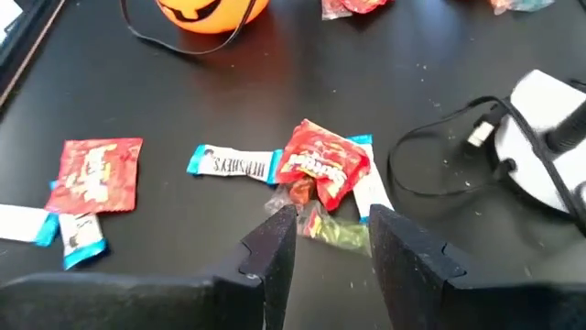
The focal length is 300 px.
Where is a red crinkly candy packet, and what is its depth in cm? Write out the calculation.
Pixel: (94, 189)
Edge pixels: (59, 176), (135, 176)
Apparent size = 135 - 59 = 76 px
Real size: about 7.3 cm
Distance from the camera = focal length * real size / apparent size = 300 * 7.3 / 76 = 28.8 cm
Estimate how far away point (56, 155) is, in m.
0.318
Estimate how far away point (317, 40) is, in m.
0.374
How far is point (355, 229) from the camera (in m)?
0.252
